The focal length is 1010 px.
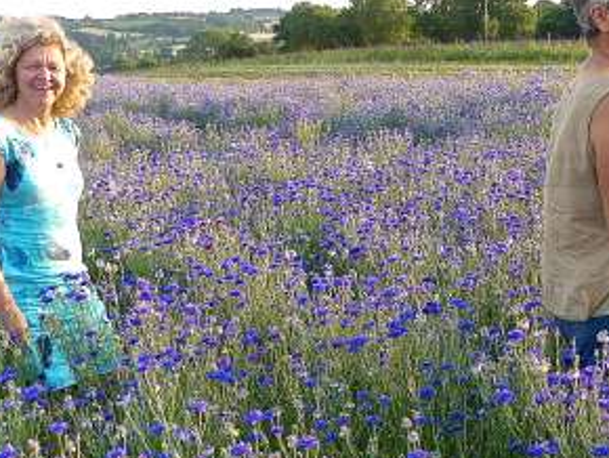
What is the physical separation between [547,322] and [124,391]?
1.55 m

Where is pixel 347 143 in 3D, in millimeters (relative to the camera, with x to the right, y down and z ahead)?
(383, -741, 8879)

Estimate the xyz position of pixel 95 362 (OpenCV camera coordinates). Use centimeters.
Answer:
(-80, 52, 392)

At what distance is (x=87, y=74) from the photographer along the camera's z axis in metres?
4.47

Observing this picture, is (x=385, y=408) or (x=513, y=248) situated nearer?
(x=385, y=408)

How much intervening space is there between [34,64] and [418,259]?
1.84 m

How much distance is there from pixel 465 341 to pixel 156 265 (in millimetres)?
2416

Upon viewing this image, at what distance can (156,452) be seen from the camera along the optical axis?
3.03 m

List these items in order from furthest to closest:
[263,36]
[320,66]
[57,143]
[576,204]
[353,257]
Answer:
[263,36] → [320,66] → [353,257] → [57,143] → [576,204]

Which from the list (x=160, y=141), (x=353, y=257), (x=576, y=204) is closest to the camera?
(x=576, y=204)

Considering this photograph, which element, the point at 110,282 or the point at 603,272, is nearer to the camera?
the point at 603,272

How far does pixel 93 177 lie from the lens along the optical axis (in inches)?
320

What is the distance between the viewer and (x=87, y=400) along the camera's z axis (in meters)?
3.73

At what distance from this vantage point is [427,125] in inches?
403

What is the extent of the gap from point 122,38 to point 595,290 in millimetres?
62169

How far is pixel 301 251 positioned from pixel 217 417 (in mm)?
2374

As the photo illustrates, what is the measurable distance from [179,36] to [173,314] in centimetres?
6751

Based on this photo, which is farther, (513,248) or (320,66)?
(320,66)

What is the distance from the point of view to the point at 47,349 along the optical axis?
3.98 meters

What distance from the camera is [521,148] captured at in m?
7.53

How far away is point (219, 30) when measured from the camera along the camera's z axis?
63752mm

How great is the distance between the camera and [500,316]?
4017mm

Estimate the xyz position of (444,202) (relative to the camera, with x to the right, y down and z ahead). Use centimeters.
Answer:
(84, -16, 601)
